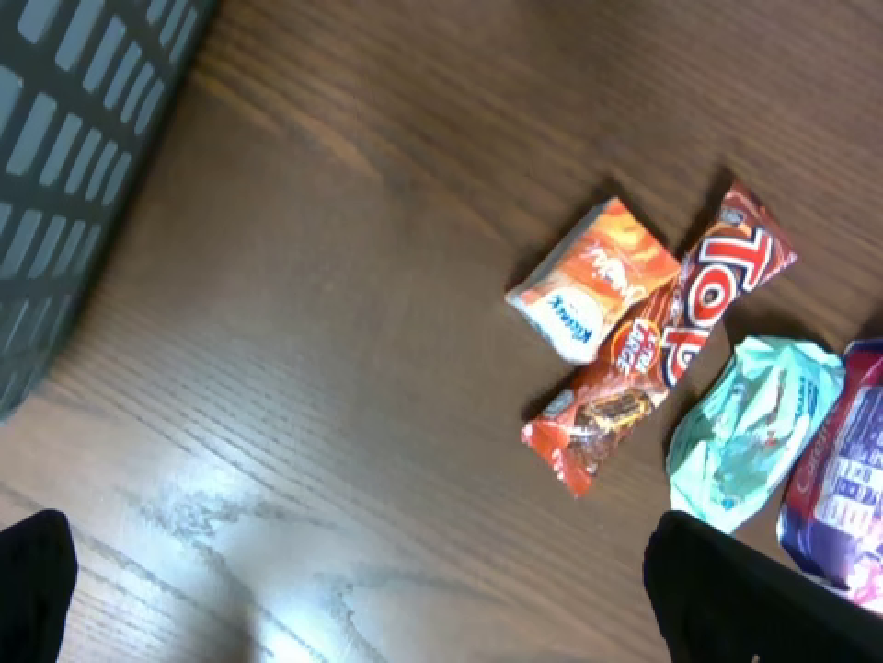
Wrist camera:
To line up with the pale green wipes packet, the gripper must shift right.
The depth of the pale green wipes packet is 304 millimetres.
